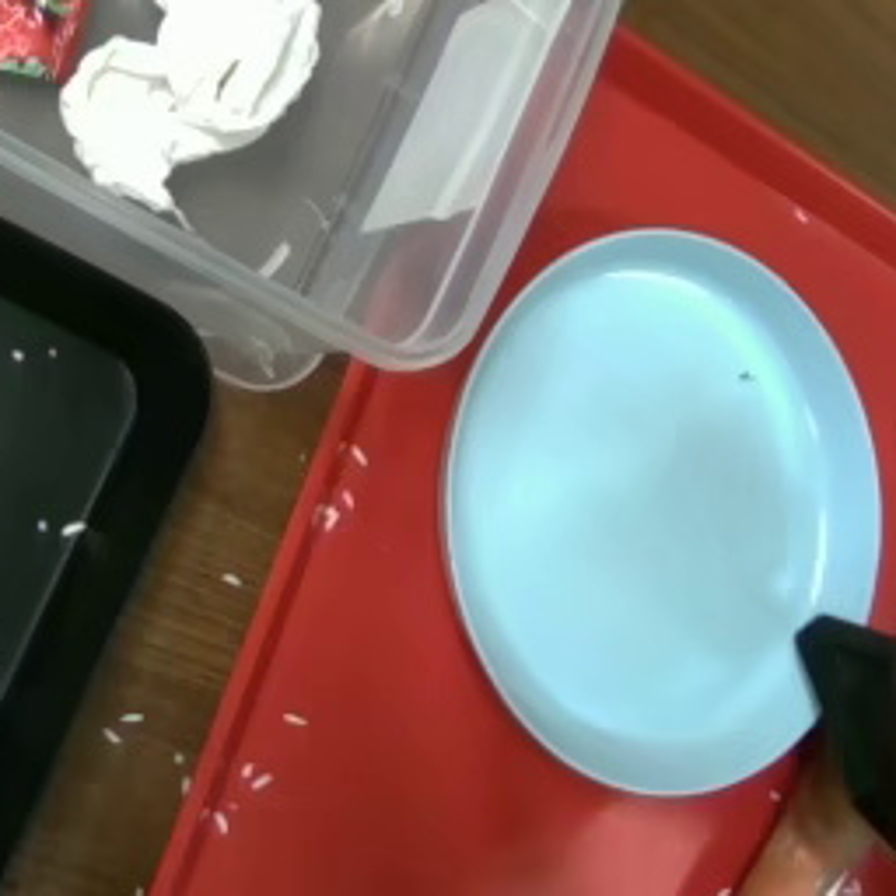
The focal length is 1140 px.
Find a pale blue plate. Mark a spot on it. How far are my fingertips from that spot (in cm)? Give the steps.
Where the fingertips would meet: at (329, 700), depth ≈ 9.5 cm
Pale blue plate: at (663, 523), depth ≈ 39.6 cm
Ahead = object depth − fingertip depth = 39.6 − 9.5 = 30.1 cm
Right of the fingertips ≈ 11.3 cm
Down from the fingertips ≈ 4.5 cm
Distance = √(ahead² + right² + down²) = √(30.1² + 11.3² + 4.5²) = 32.5 cm
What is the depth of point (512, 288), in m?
0.385
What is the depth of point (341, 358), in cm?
35.8
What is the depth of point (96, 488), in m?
0.320
